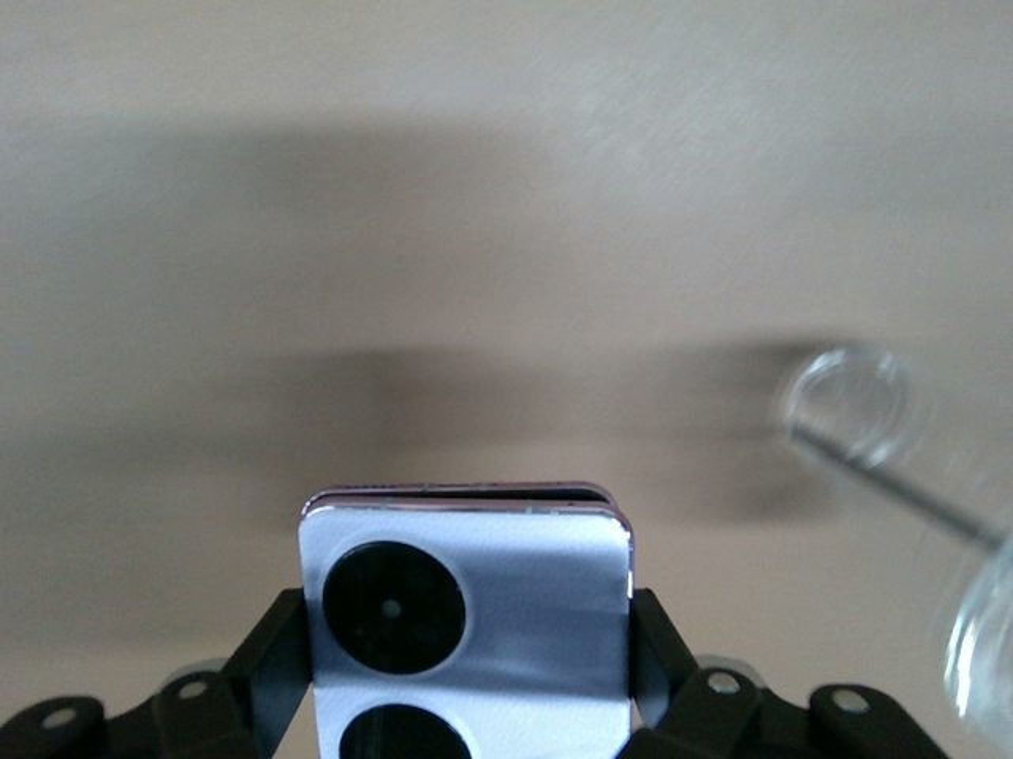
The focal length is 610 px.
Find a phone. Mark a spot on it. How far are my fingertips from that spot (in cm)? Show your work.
Where the fingertips would meet: pixel (469, 604), depth: about 16.4 cm
Phone: pixel (469, 604), depth: about 12.8 cm
Ahead = object depth - fingertip depth = 12.8 - 16.4 = -3.6 cm
Right of the fingertips: about 0.2 cm
Down from the fingertips: about -1.3 cm
Total distance = sqrt(ahead^2 + right^2 + down^2) = sqrt((-3.6)^2 + 0.2^2 + (-1.3)^2) = 3.8 cm
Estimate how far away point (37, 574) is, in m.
0.301
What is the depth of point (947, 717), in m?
0.355
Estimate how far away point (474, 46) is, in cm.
22.5
